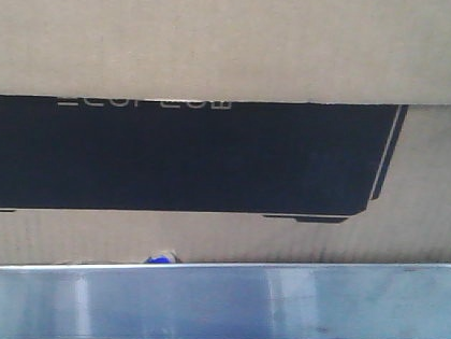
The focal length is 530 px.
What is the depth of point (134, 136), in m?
0.262
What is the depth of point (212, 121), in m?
0.258
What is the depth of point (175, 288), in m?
0.313
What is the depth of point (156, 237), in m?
0.296
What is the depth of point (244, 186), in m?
0.278
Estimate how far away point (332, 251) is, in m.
0.304
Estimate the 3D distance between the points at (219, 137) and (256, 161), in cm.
2.5
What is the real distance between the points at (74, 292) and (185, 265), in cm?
6.9
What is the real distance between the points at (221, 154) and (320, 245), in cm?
8.7
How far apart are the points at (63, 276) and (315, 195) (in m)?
0.148
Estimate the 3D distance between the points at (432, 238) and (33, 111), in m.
0.231
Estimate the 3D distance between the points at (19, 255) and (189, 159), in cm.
11.4
